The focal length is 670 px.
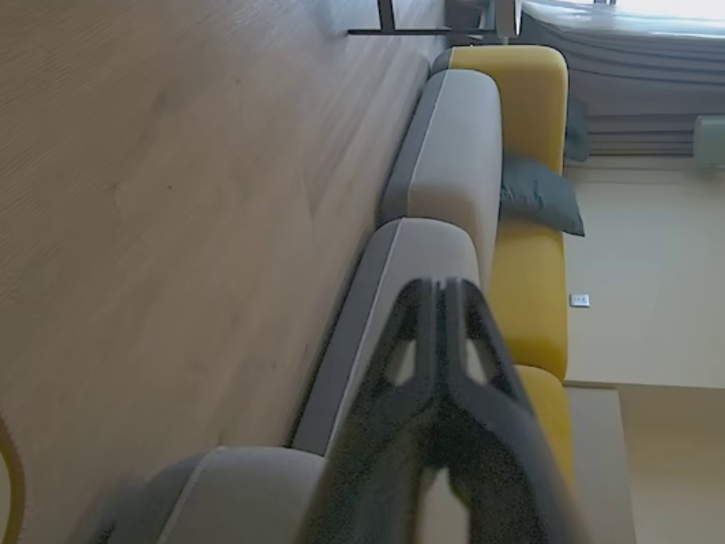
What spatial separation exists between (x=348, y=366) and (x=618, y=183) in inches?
98.68

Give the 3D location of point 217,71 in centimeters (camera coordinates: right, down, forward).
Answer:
(-22.8, -31.8, 107.2)

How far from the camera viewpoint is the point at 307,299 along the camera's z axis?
151.6 centimetres

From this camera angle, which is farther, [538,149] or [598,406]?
[538,149]

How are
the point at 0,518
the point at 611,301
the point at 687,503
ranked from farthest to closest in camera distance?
the point at 611,301
the point at 687,503
the point at 0,518

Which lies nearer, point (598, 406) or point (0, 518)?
point (0, 518)

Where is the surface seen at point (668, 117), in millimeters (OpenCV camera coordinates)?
(1650, -833, 3390)

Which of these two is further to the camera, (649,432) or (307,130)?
(649,432)

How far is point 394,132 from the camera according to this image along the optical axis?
2275 mm

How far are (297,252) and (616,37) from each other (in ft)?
8.43

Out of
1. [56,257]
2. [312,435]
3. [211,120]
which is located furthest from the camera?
[312,435]

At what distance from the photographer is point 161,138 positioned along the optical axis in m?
0.93

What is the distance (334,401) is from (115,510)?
1.890 feet

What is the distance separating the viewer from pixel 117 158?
85.0 cm

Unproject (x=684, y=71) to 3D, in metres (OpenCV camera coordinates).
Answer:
(1.663, -1.039, 3.211)

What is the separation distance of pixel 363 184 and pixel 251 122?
0.75 meters

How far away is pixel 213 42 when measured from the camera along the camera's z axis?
1049 mm

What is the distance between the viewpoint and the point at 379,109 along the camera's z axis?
6.791ft

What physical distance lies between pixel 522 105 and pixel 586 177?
0.92 meters

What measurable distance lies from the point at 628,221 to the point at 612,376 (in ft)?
3.41

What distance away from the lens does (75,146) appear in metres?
0.77

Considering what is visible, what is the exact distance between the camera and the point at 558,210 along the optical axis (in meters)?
2.70

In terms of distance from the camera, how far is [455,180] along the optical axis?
6.705ft
